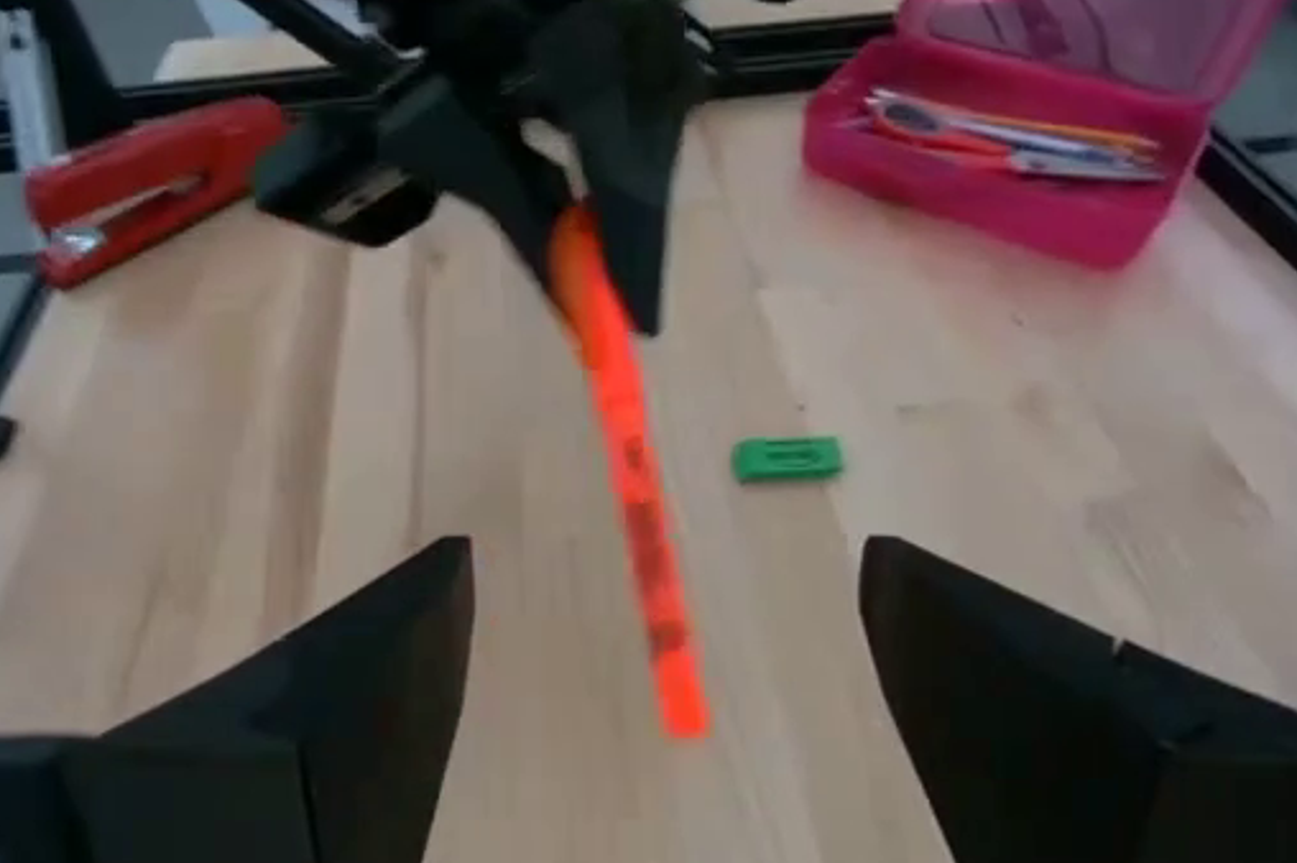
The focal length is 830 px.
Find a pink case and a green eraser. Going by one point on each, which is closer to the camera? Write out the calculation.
Pink case: at (1083, 42), depth ~ 56.8 cm
Green eraser: at (772, 458), depth ~ 38.5 cm
Depths: 38.5 < 56.8
Closer: green eraser
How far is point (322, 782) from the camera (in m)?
0.062
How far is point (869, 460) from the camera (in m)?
0.388
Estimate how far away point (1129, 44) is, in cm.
55.8
